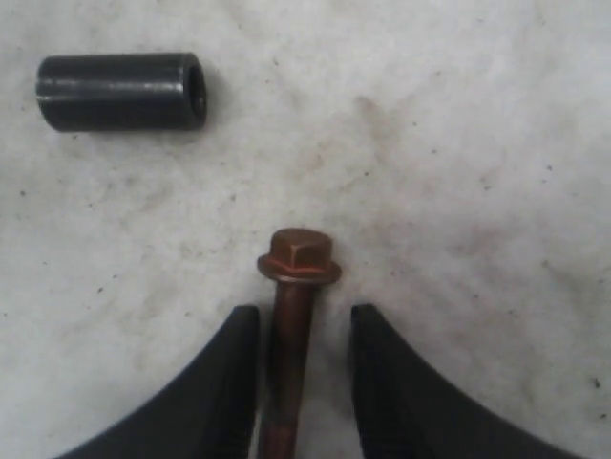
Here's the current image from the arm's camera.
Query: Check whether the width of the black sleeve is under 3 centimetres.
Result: yep
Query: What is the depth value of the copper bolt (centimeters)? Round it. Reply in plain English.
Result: The depth is 11 centimetres.
